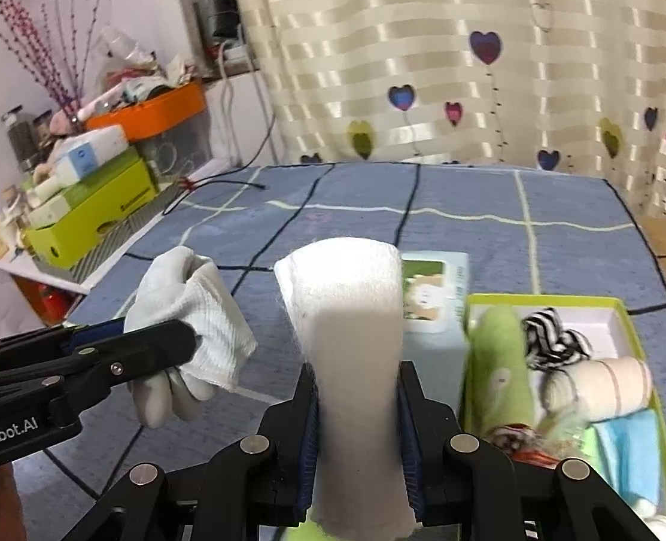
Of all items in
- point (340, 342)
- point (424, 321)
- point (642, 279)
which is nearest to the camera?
point (340, 342)

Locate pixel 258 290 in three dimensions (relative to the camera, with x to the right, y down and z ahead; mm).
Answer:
(-86, 23, 417)

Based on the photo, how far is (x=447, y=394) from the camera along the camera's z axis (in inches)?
8.96

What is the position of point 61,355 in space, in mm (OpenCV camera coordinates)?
(-133, 40, 140)

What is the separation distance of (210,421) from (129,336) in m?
0.192

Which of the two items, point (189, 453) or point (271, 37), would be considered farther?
point (271, 37)

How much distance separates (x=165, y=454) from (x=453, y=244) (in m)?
0.379

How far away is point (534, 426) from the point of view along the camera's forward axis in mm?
189

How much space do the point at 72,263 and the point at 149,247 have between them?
0.611 feet

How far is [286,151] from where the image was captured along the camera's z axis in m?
0.722

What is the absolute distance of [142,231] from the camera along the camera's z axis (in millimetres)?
637

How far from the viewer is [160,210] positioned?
685 millimetres

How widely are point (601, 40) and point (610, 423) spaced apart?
599mm

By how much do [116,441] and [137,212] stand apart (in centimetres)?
47.5

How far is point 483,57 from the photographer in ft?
1.761

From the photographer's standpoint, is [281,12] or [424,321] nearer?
[424,321]

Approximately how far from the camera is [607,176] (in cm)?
55.0

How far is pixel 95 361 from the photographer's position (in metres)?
0.112

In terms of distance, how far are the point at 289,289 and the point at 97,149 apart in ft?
2.160

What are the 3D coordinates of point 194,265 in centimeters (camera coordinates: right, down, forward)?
(-7.1, -0.3, 17.9)

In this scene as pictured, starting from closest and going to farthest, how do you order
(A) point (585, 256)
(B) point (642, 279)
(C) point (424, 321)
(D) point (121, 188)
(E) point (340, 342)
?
(E) point (340, 342) → (C) point (424, 321) → (B) point (642, 279) → (A) point (585, 256) → (D) point (121, 188)

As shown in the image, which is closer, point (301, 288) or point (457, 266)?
point (301, 288)

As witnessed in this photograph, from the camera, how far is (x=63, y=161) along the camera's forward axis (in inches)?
20.65
